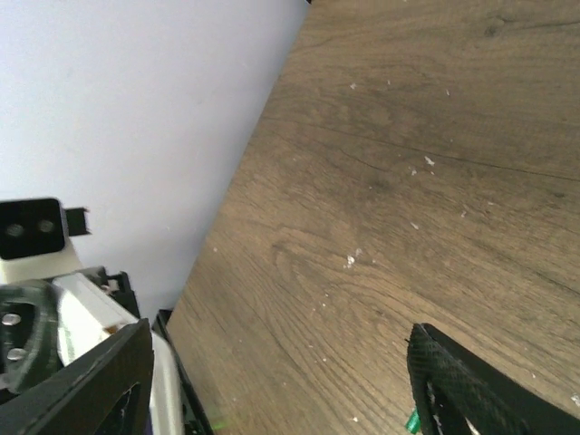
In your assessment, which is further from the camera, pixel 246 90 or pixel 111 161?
pixel 246 90

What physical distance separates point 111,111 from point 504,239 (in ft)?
1.97

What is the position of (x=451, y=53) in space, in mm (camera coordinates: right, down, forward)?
(181, -181, 387)

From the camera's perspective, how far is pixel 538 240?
0.28 m

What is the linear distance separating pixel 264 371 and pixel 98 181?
1.423 feet

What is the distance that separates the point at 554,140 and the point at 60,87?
0.65 m

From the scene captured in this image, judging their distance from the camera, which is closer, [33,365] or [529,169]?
[33,365]

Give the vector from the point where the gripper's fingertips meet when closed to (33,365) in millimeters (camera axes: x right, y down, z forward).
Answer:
(-145, 49, 102)

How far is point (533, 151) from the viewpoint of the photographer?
0.30 m

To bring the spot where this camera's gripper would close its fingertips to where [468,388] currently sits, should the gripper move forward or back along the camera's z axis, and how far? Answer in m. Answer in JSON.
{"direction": "back", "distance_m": 0.031}

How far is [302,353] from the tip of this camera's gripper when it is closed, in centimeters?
35.9

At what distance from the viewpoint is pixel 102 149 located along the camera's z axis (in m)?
0.61

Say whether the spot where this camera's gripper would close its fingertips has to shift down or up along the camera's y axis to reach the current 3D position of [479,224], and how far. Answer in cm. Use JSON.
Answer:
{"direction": "up", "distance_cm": 2.8}

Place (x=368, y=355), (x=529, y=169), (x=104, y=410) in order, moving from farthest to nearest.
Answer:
(x=368, y=355) → (x=529, y=169) → (x=104, y=410)

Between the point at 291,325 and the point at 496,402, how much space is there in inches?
16.25

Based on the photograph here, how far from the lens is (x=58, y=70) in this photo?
537mm

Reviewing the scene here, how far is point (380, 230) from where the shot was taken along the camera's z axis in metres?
0.39

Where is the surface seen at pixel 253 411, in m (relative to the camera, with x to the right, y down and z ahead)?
(-0.046, 0.258, 0.465)

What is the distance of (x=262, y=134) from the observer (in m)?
0.65

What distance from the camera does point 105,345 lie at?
0.257 feet

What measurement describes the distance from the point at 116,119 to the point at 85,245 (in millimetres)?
238

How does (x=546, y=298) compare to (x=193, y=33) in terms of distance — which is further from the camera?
(x=193, y=33)

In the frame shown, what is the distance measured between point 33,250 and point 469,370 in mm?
273

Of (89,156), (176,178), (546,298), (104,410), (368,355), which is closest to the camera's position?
(104,410)

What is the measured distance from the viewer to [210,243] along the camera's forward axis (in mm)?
678

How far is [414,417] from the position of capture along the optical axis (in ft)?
0.27

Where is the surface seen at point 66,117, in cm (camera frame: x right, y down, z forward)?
(-35.7, -16.1, 56.4)
